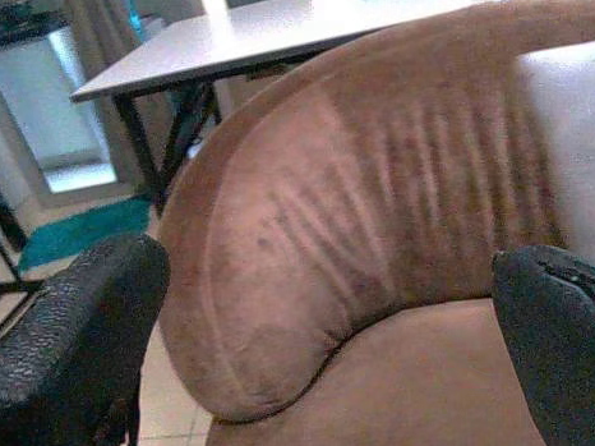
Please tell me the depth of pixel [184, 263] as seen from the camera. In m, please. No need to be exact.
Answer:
About 0.58 metres from the camera.
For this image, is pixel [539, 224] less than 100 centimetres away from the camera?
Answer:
yes
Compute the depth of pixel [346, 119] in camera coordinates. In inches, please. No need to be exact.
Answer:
Around 27 inches.
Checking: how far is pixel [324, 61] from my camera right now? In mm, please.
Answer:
About 730 millimetres from the camera.
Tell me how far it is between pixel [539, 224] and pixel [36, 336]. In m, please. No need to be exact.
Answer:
Close to 0.70 metres.
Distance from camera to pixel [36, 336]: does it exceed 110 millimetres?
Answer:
no
